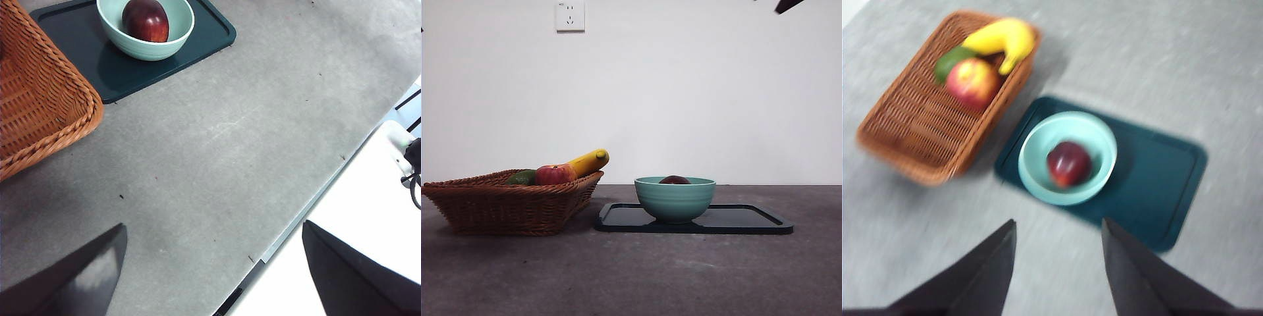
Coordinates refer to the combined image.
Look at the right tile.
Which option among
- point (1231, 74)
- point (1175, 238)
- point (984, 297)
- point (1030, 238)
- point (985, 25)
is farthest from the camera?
point (985, 25)

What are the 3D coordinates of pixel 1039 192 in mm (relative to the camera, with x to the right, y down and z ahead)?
(-22, 43, 363)

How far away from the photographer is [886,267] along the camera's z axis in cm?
41.3

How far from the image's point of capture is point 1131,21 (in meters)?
0.519

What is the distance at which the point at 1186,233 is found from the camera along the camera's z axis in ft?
1.180

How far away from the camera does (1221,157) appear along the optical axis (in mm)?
390

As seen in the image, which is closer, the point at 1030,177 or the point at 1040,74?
the point at 1030,177

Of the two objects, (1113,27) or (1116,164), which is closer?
(1116,164)

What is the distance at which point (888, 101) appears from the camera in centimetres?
47.2

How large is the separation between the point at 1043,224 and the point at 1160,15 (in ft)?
1.325

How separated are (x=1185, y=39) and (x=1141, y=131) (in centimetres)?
18.6

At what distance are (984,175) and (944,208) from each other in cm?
7.4

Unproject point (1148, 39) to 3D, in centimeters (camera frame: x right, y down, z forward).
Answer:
(15.1, -19.5, 49.4)

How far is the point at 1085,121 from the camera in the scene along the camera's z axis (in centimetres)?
38.7

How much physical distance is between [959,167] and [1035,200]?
11.3 centimetres

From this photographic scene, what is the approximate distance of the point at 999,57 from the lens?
19.97 inches

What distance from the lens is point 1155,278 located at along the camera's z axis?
0.254 ft

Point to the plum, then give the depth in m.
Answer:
(1069,164), 0.361 m
